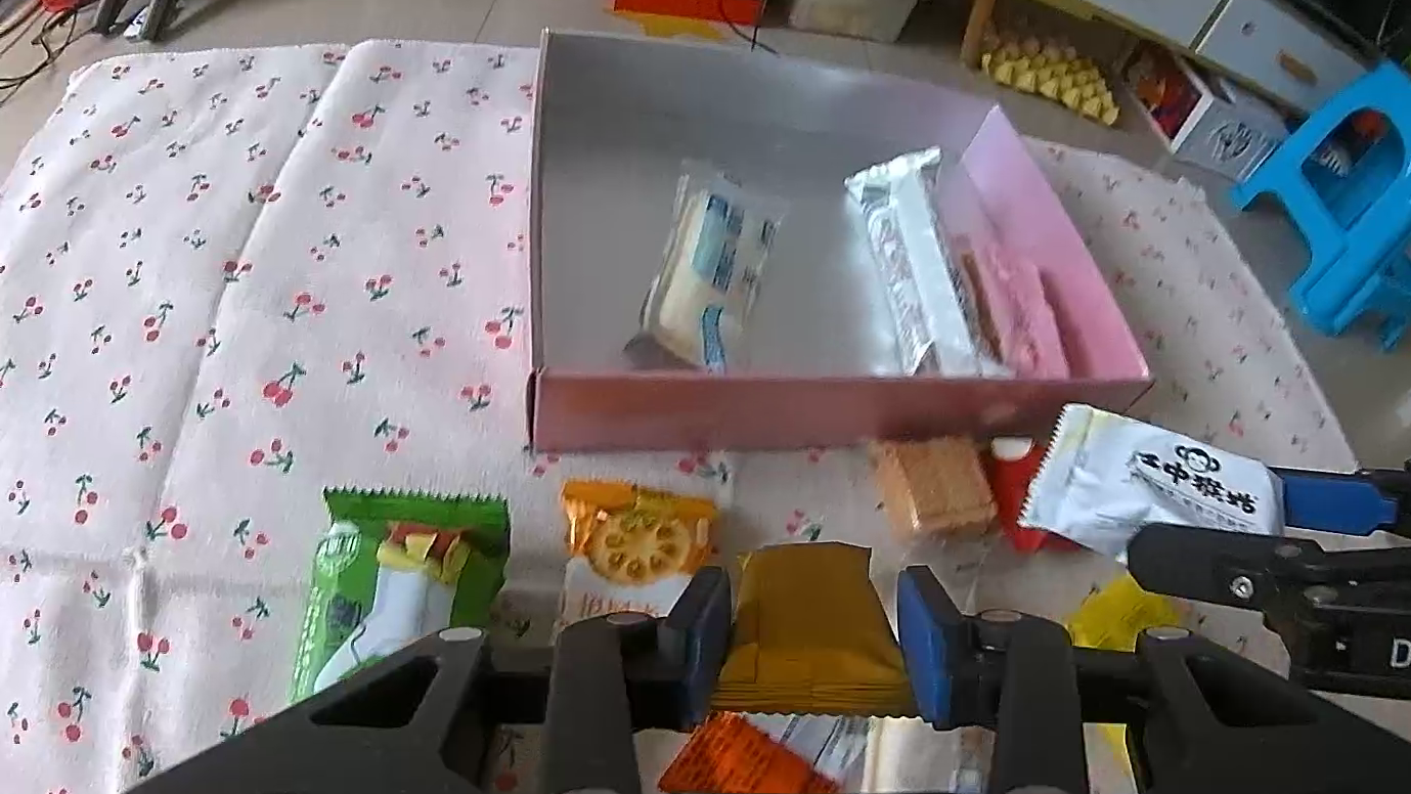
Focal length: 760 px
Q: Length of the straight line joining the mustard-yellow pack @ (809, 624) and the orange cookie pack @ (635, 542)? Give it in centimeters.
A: About 9.9 cm
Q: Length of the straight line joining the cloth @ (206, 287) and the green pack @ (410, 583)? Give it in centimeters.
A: About 18.0 cm
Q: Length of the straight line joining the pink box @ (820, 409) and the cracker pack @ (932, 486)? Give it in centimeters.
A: About 5.0 cm
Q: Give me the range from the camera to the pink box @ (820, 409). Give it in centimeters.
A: About 25.7 cm
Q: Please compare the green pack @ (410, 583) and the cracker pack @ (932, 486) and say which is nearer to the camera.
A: The green pack
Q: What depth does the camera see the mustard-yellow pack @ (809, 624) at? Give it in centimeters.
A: About 13.9 cm
